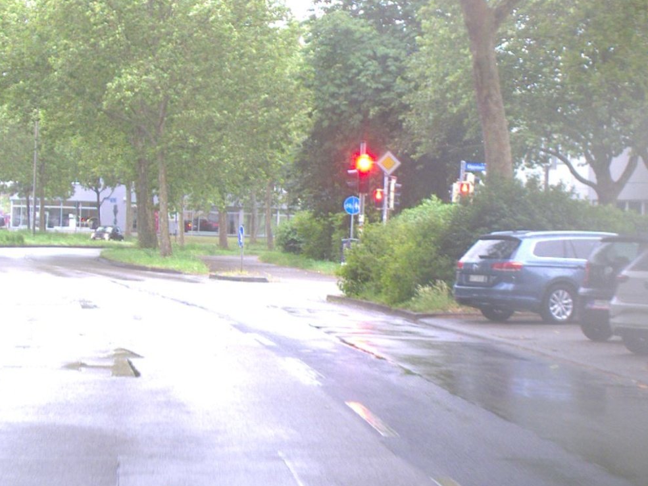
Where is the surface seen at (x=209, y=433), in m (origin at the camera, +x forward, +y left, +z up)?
(15.00, 0.76, -1.26)

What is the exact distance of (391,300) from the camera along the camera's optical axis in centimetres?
4302

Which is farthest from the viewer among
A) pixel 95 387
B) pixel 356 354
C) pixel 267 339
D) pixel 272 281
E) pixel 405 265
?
pixel 272 281

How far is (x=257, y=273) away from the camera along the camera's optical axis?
63.0 metres

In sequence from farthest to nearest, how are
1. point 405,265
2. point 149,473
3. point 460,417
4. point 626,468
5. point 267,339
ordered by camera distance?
point 405,265, point 267,339, point 460,417, point 626,468, point 149,473

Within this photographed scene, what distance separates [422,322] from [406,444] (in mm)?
21259

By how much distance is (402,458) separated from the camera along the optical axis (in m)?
14.0

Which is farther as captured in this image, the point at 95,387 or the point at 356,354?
the point at 356,354

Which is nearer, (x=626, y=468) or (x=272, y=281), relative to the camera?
(x=626, y=468)

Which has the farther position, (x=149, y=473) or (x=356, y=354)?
(x=356, y=354)

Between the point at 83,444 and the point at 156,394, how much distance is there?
4.02 meters

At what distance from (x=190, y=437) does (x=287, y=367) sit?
686 cm

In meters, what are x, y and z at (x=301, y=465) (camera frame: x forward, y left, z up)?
(13.53, 0.14, -1.33)

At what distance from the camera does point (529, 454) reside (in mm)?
14541

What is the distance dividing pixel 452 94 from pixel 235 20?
26.7 ft

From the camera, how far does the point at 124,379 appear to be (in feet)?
65.4

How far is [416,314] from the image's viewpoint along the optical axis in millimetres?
38718

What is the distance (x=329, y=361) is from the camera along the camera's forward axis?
2303 cm

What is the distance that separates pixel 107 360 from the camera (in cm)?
2259

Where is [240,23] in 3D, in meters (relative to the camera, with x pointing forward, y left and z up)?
(79.02, 2.93, 7.66)

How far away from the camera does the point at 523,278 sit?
3502 centimetres

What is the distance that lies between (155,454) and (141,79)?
217 ft

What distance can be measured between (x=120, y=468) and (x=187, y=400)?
4706 mm
